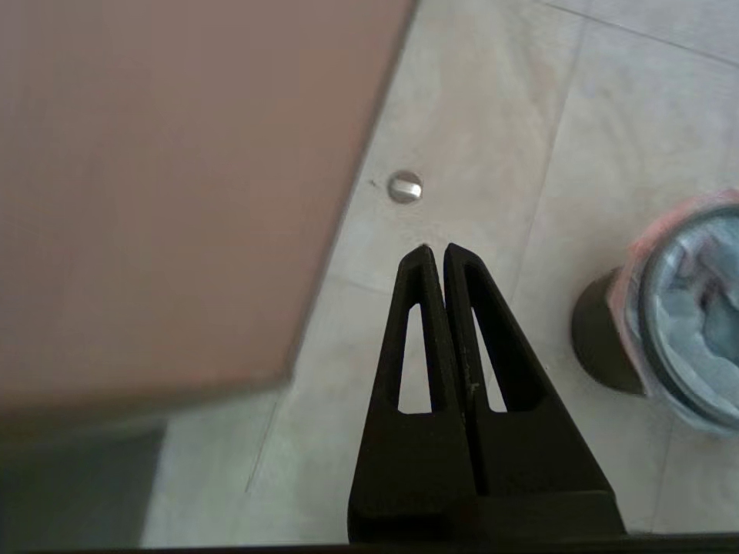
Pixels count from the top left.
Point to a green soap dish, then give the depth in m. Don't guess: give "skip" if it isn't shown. skip
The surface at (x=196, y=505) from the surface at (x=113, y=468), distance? It comes to 0.131 m.
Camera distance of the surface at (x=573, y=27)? Depth: 0.961 m.
